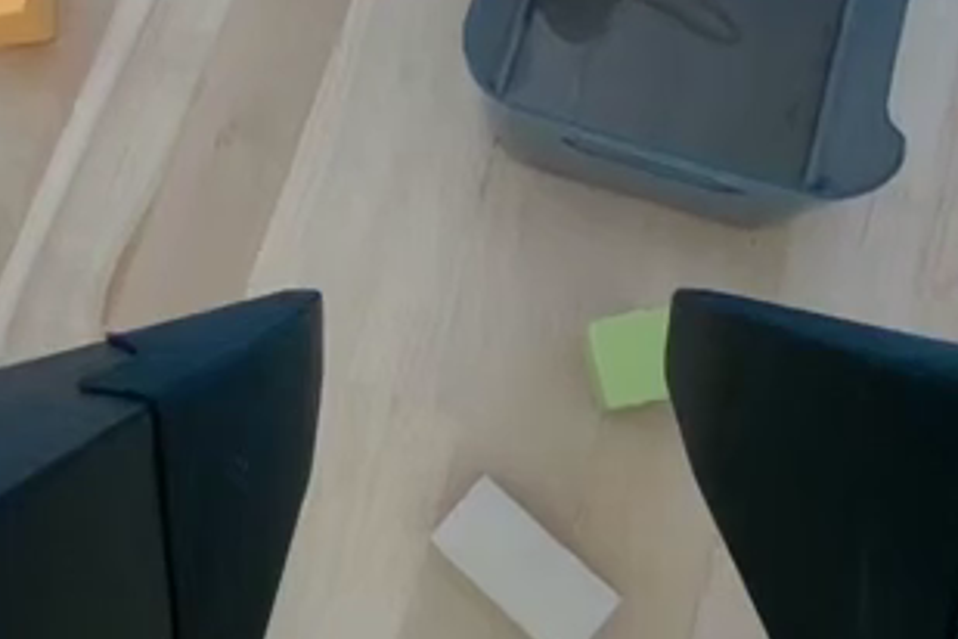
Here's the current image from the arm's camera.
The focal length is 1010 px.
Input: Width of the tan block at (525, 569) please.
1. 1.7cm
2. 3.1cm
Output: 2. 3.1cm
Input: Say how far the green cube at (634, 355) is from the tan block at (525, 569).
1. 3.8cm
2. 8.2cm
Output: 2. 8.2cm
Input: Quick question, how long is the tan block at (525, 569)?
1. 6.3cm
2. 3.1cm
Output: 1. 6.3cm
